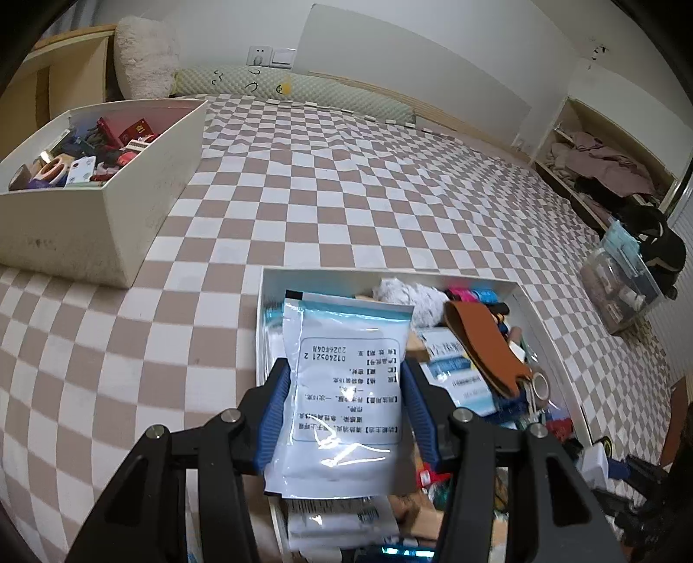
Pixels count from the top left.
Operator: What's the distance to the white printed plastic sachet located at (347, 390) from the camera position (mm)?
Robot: 111mm.
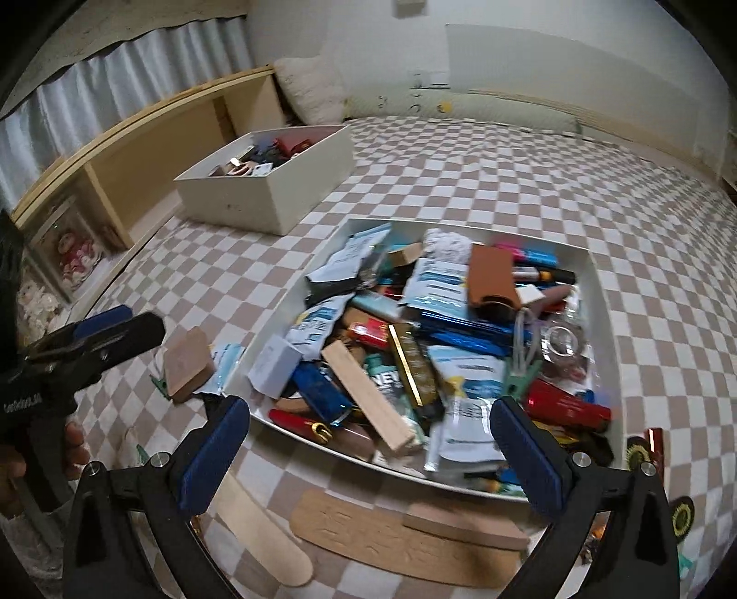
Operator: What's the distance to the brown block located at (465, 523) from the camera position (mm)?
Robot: 143mm.
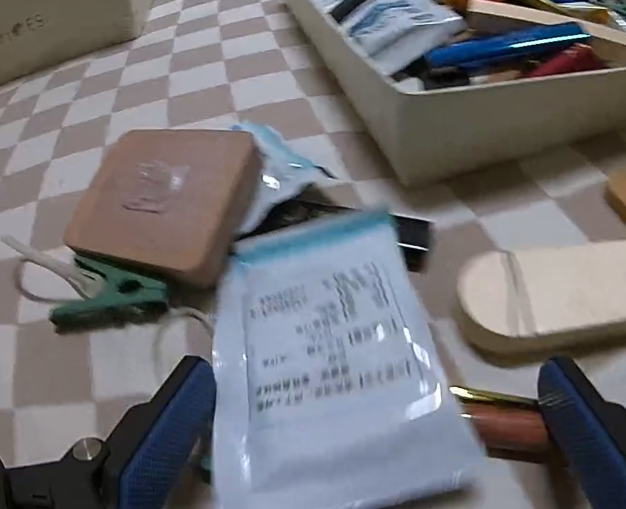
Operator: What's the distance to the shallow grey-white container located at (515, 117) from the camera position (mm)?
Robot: 155mm.
